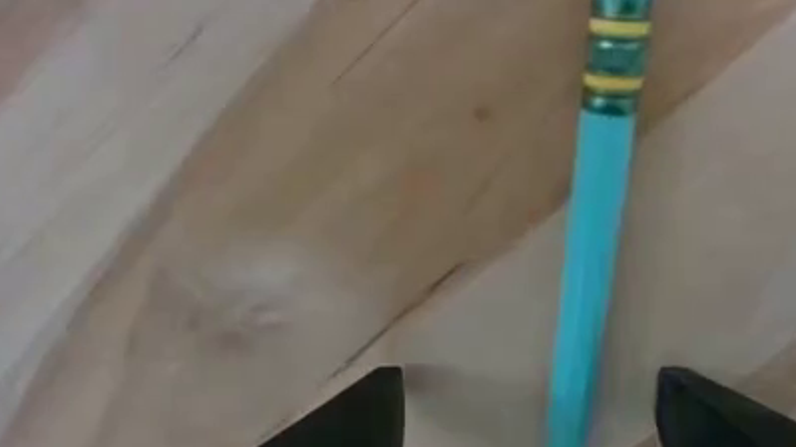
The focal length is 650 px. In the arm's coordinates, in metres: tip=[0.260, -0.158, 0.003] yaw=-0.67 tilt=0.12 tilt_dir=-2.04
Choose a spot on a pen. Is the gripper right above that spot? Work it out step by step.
Pen: at (585, 296)
Spot straight below the gripper: (524, 337)
Error right in the image ≈ 0.010 m
Error up in the image ≈ 0.015 m
Image right, in the arm's axes = (cos(yaw), sin(yaw)) = (cos(-0.67), sin(-0.67)) = (0.784, -0.621)
Image up, in the arm's axes = (-sin(yaw), cos(yaw)) = (0.621, 0.784)
Move = error right × image right + error up × image up = 0.010 × (0.784, -0.621) + 0.015 × (0.621, 0.784) = (0.017, 0.006) m
Goal = tip + move = (0.260, -0.158) + (0.017, 0.006) = (0.277, -0.152) m
Distance to move = √(0.017² + 0.006²) = 0.018 m
Lined up (within 0.02 m)? 0.018 < 0.02, so yes
